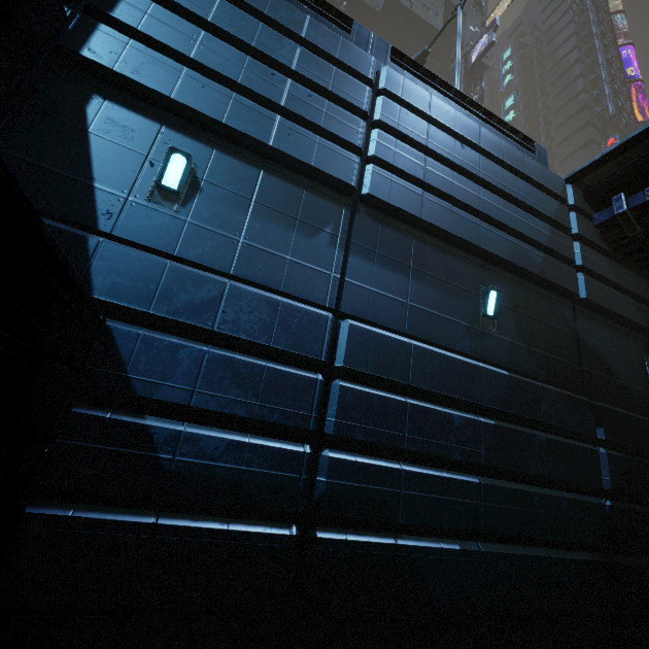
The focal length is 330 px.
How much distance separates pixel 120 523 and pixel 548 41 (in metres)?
75.2

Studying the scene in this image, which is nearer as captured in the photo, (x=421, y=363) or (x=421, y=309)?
(x=421, y=363)

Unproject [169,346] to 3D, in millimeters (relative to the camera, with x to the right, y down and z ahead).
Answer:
(-1829, 261, 3877)

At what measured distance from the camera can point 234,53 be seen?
549 cm

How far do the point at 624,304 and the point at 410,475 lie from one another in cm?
794

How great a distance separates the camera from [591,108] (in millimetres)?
42057

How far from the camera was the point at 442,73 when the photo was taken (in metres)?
34.8

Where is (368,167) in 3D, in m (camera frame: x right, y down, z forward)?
(0.81, -2.91, 6.11)

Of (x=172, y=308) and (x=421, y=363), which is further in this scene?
(x=421, y=363)

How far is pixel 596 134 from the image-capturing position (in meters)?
40.3

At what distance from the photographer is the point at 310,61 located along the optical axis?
618 centimetres

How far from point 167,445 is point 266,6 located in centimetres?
763

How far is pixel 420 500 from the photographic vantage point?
4.66 m

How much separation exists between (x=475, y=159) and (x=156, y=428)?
26.8 ft

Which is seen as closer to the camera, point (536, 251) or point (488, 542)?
point (488, 542)

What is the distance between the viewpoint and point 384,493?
4.47 meters

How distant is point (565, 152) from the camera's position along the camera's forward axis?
42.2 m

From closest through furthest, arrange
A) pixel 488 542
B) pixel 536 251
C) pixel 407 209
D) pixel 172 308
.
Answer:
pixel 172 308, pixel 488 542, pixel 407 209, pixel 536 251

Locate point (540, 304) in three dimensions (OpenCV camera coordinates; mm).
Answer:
(4817, -448, 7383)

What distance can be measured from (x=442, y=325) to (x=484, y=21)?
45.0 meters

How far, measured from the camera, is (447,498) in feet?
15.9

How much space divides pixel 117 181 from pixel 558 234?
926cm

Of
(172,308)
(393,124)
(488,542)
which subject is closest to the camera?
(172,308)
